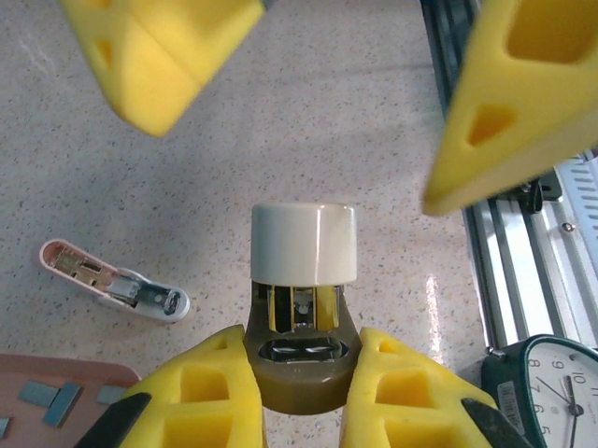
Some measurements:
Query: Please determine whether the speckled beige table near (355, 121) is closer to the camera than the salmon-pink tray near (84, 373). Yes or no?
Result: No.
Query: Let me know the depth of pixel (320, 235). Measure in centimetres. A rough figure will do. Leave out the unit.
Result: 8
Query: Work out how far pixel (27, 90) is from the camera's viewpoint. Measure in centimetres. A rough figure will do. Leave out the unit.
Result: 42
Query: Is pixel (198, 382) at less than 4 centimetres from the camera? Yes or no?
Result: No.
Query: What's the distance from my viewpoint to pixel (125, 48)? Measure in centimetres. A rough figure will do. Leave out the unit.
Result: 8
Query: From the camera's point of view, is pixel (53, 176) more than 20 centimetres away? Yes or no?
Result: Yes.
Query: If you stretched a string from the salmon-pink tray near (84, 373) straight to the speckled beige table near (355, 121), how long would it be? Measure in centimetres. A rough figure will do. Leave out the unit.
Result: 34
